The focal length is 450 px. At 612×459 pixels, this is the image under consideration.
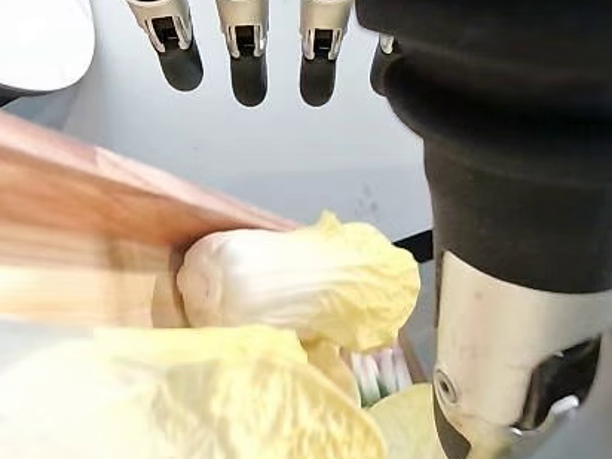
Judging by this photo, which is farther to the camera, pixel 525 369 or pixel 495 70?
pixel 525 369

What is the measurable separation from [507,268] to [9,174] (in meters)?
0.152

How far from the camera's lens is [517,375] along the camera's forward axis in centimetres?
8.5

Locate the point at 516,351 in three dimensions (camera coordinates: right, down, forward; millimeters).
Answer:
(37, 22, 82)

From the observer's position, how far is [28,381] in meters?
0.114

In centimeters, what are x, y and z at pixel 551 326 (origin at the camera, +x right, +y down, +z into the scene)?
(4.0, 1.6, 7.6)

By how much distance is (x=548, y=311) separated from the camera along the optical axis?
2.91 inches

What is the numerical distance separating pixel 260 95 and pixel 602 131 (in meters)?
0.161

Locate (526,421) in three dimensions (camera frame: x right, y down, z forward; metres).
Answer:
(0.044, 0.038, 0.093)

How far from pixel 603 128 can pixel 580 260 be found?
21mm

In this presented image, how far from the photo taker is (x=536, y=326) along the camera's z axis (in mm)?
77

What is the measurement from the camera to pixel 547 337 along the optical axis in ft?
0.255

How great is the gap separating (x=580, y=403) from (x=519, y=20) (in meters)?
0.079

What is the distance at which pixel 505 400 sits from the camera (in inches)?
3.57

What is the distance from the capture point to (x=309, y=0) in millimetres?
150

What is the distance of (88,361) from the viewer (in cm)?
12.2

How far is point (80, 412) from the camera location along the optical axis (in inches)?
4.51

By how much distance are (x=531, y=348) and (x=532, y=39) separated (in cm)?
5.4

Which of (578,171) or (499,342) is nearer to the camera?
(578,171)

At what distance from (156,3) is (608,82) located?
0.405 ft

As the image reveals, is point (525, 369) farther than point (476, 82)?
Yes
